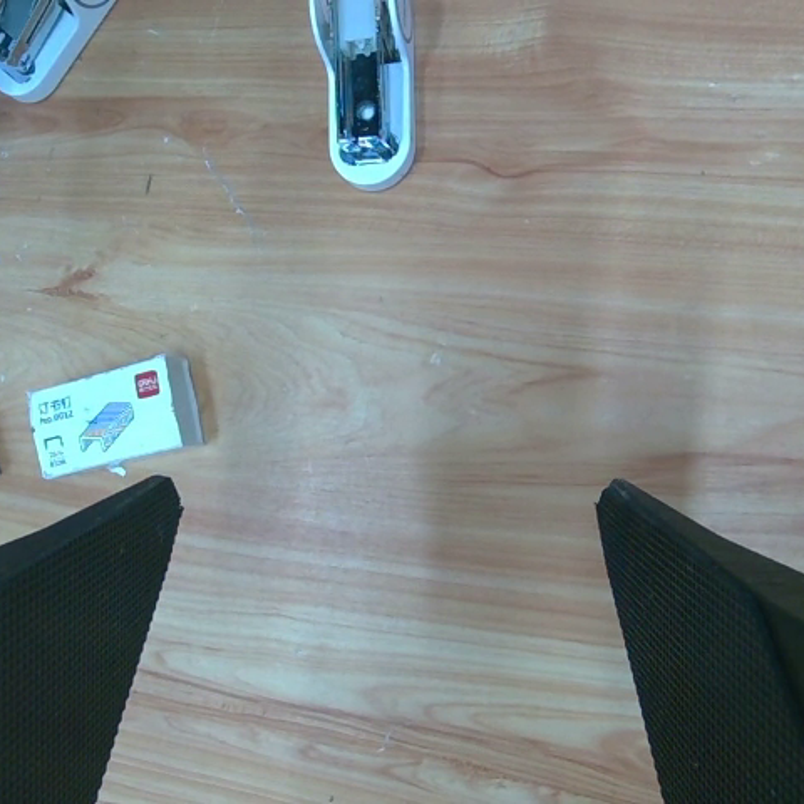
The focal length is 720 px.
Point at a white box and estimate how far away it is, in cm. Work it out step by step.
Pixel: (111, 417)
Opposite edges: (34, 434), (195, 396)
Size in the image = sqrt((195 - 34)**2 + (434 - 396)**2) = 165 px
Actual size ~ 5.8 cm
Depth = focal length * actual size / size in the image = 720 * 5.8 / 165 = 25.3 cm
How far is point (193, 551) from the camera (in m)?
0.25
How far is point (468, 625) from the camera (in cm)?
22.8
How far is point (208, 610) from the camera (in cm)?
24.8
